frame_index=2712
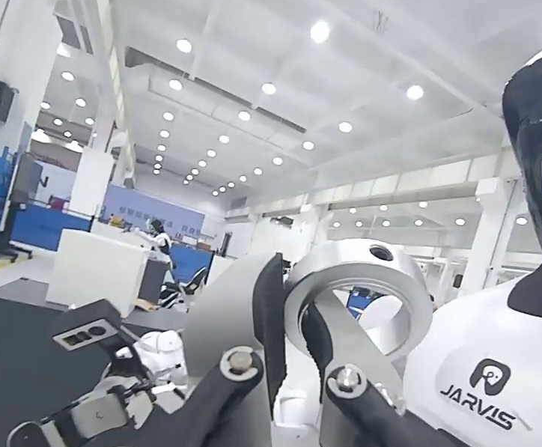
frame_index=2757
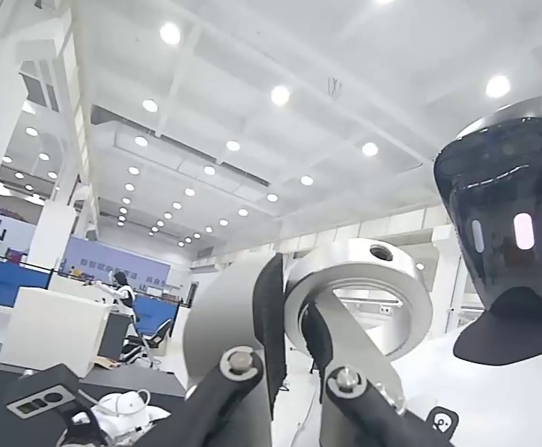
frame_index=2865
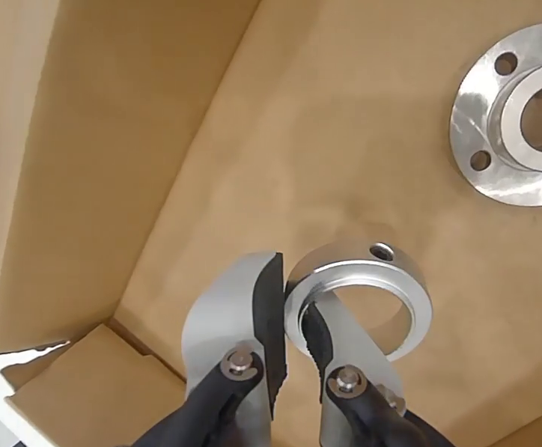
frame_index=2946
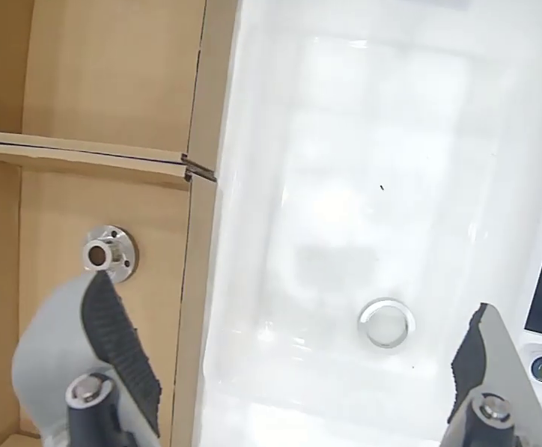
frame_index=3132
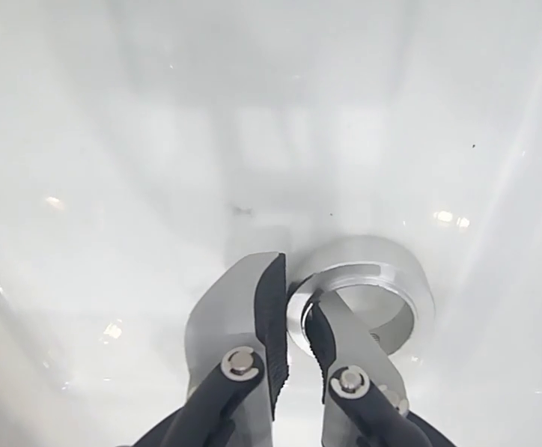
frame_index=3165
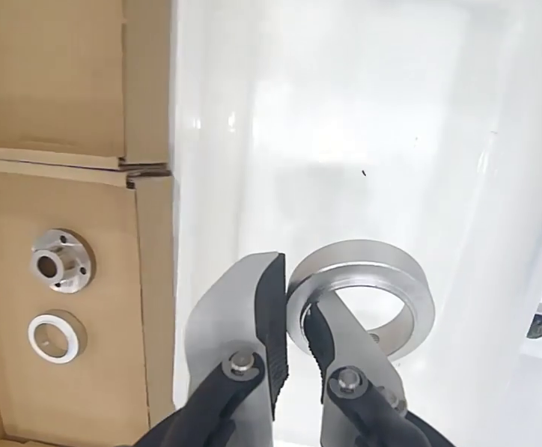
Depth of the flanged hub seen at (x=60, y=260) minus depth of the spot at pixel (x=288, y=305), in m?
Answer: 0.18
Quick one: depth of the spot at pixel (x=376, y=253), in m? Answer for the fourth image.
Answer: 0.31
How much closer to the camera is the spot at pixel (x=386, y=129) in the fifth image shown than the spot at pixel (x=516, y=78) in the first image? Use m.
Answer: 0.26
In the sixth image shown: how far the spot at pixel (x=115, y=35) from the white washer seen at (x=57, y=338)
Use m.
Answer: 0.26
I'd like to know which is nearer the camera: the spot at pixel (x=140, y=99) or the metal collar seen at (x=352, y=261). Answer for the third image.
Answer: metal collar seen at (x=352, y=261)
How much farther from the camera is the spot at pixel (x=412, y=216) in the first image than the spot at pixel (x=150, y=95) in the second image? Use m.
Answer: 1.10
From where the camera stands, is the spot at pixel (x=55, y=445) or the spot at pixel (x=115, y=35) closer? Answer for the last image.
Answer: spot at pixel (x=115, y=35)
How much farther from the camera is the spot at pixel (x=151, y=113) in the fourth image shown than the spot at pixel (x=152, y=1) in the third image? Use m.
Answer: 0.23
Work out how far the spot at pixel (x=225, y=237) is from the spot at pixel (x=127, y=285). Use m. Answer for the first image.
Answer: 6.20
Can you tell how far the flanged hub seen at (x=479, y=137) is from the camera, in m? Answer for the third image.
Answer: 0.12
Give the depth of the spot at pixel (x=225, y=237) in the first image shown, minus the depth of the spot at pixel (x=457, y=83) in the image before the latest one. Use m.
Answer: 7.37
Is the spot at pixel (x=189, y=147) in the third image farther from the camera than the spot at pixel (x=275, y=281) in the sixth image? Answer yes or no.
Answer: Yes
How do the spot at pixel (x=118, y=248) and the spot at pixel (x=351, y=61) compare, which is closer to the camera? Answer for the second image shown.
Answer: spot at pixel (x=351, y=61)
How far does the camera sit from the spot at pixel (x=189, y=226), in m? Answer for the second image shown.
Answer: 8.47
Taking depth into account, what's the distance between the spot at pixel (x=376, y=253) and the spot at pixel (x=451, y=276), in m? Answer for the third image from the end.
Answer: 0.07
